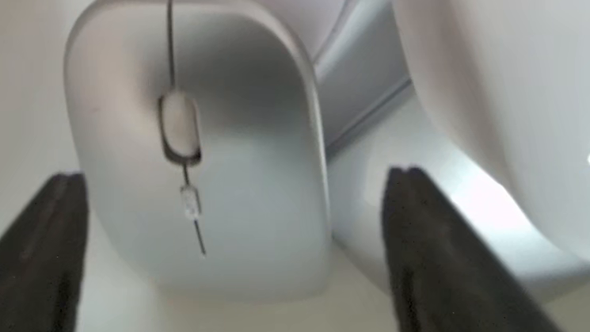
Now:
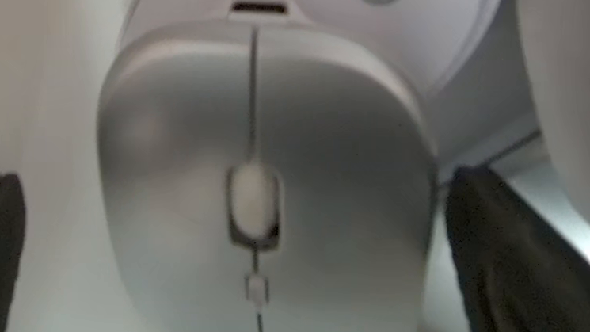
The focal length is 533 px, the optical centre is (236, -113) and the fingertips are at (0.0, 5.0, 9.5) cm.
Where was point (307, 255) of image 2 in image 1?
[226, 166]
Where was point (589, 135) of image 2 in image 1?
[435, 64]
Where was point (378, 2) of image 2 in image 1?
out of view
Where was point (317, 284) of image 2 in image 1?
[238, 191]
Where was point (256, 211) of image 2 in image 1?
[181, 132]
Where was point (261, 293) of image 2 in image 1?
[194, 203]
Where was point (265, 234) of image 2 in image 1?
[191, 150]
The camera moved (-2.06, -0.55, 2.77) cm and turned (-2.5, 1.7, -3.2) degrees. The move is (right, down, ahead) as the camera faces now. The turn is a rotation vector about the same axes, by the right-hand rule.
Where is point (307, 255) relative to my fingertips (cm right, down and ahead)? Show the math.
Match in image 1: (226, 166)
Lens distortion: small
With the camera's turn undone = (226, 166) rotated by (2.5, -1.7, 3.2) degrees = (196, 136)
Disparity in y = 136 - 255 = -119 px
Pixels from centre = 136 - (-113) = 249 px
Depth = (focal length * move down - pixels from centre * move ahead) / disparity = (533 * (-0.55) - 249 * 2.77) / (-119) = (-293.15 - 689.73) / (-119) = -982.88 / (-119) = 8.3 cm
Right of the camera ≈ 1.1 cm
Down from the camera ≈ 5.3 cm
Offset = (right, down, depth) - fingertips = (1.1, 5.3, 8.3) - (0.0, 5.0, 9.5) = (1.1, 0.3, -1.2) cm
Between the fingers? yes
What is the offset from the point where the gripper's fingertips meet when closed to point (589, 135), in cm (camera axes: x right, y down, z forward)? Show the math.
Match in image 1: (435, 64)
Lens distortion: small
With the camera's turn undone = (435, 64) rotated by (2.5, -1.7, 3.2) degrees = (405, 47)
Disparity in x = 405 - 589 = -184 px
Pixels from centre = 405 - 236 = 169 px
Depth = (focal length * move right - pixels from centre * move ahead) / disparity = (533 * (-2.06) - 169 * 2.77) / (-184) = (-1097.98 - 468.13) / (-184) = -1566.11 / (-184) = 8.5 cm
Right of the camera ≈ 5.7 cm
Down from the camera ≈ 3.7 cm
Offset = (right, down, depth) - fingertips = (5.7, 3.7, 8.5) - (0.0, 5.0, 9.5) = (5.7, -1.3, -1.0) cm
Between the fingers? no
